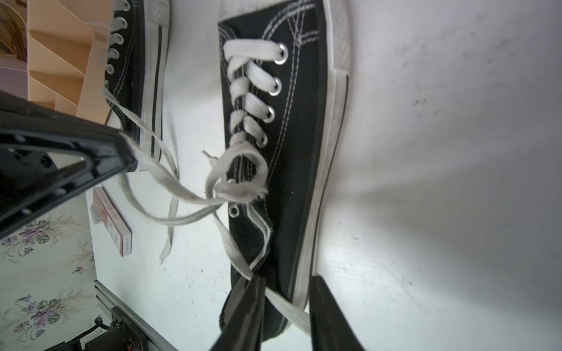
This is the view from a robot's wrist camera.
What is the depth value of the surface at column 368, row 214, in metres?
Approximately 0.124 m.
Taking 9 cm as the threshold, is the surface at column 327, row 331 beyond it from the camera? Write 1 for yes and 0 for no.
0
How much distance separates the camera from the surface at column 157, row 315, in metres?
Approximately 0.339 m.
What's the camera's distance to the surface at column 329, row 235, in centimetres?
Approximately 14.1 cm.
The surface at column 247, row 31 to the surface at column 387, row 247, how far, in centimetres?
Approximately 14.7 cm.
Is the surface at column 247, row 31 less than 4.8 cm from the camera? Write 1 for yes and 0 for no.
0
